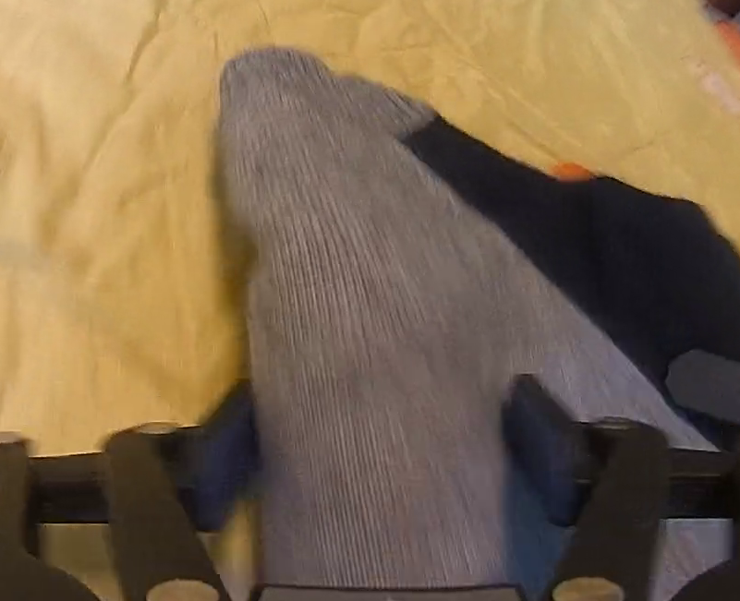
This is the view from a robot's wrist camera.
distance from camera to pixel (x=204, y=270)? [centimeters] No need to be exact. 18
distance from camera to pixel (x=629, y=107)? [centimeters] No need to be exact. 36
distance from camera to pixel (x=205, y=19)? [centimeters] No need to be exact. 23
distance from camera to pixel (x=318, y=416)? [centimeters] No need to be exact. 14
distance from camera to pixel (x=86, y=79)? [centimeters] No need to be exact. 19
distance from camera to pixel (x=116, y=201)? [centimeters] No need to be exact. 18
